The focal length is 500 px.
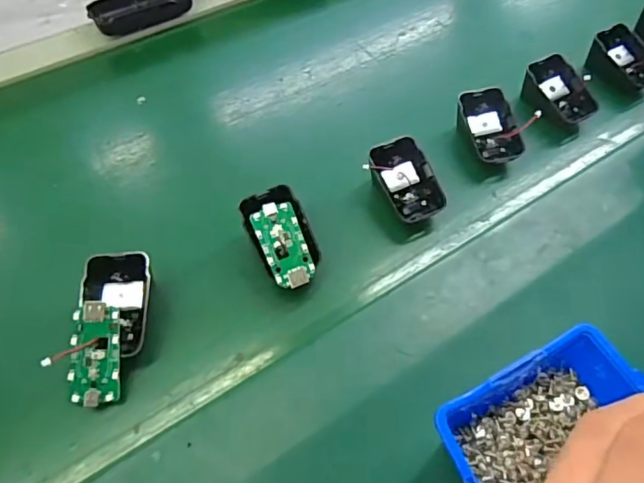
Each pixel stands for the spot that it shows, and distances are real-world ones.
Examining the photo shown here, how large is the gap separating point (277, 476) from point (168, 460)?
6.7cm

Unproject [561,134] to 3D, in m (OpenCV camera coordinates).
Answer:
(0.228, -0.102, 0.463)

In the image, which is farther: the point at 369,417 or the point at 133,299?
the point at 133,299

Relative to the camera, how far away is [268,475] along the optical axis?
12.27 inches

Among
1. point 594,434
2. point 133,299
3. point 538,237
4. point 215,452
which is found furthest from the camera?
point 538,237

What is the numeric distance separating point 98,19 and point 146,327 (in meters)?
0.37

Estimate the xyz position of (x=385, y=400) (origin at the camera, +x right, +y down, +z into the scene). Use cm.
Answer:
(4.0, 9.9, 32.9)

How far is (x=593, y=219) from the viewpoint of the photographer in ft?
1.33

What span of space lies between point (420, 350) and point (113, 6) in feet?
1.61

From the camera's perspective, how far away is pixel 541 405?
31.0 centimetres

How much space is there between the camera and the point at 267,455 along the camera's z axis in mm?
317

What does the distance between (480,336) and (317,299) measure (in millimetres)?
118

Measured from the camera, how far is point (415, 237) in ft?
1.34

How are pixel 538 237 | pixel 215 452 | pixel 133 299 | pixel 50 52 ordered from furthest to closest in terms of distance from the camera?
pixel 50 52
pixel 538 237
pixel 133 299
pixel 215 452

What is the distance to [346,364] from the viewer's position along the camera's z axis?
345 mm

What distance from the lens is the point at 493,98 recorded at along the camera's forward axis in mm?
435

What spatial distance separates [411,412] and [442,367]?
0.04 m

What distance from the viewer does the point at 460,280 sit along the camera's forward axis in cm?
37.6

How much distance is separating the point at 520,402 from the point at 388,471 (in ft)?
0.29

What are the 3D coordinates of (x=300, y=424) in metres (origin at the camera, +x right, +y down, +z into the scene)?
(-0.013, 0.112, 0.326)

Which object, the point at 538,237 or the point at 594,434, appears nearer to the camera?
the point at 594,434

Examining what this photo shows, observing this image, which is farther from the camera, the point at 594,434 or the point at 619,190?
the point at 619,190

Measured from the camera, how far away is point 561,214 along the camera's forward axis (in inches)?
16.03
